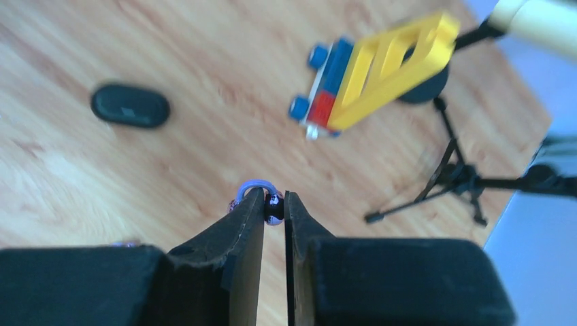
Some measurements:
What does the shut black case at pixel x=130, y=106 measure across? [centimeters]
4
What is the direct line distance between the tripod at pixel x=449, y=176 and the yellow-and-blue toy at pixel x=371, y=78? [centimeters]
18
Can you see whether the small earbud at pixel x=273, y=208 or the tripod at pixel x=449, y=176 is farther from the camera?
tripod
